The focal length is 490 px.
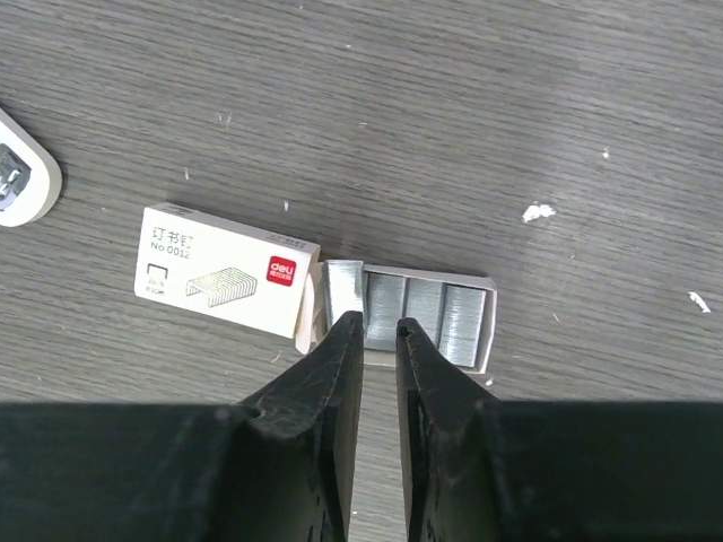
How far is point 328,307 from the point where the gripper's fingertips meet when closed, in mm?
19

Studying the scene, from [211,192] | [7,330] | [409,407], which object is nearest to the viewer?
[409,407]

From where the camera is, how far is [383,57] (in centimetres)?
14.9

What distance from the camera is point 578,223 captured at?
15.5cm

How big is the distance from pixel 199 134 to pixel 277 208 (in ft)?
0.112

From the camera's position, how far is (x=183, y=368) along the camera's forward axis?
18.5 cm

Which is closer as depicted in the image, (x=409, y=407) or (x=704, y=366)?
(x=409, y=407)

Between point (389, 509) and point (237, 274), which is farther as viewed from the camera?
point (389, 509)

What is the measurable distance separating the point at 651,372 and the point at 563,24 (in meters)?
0.119

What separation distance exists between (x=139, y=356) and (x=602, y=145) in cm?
17.7

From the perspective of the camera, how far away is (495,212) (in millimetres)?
157

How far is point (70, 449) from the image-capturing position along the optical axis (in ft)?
0.109

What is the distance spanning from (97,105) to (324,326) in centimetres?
10.3

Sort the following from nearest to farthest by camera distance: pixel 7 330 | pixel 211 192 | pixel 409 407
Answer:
pixel 409 407, pixel 211 192, pixel 7 330

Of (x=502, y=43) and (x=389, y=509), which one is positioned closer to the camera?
(x=502, y=43)

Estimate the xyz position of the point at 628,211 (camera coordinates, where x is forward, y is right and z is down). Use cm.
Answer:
(15.3, 8.6, -1.9)

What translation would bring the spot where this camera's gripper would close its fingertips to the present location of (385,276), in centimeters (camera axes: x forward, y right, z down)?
(0.7, 0.3, -1.6)

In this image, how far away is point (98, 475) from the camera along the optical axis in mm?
32

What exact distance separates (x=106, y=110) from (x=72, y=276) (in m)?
0.060

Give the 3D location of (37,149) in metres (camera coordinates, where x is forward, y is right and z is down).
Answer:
(0.162, -0.104, -0.039)

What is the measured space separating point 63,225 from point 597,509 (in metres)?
0.190

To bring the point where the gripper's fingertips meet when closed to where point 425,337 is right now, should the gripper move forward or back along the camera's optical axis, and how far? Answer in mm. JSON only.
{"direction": "back", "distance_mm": 26}

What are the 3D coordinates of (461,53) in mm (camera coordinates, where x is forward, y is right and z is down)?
(146, 30, -66)

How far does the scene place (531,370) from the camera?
17.0 cm

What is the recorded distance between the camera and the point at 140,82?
159 millimetres

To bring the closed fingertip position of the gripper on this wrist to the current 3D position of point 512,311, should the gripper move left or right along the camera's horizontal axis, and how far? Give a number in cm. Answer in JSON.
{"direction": "right", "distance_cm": 4.7}

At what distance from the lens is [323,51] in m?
0.150
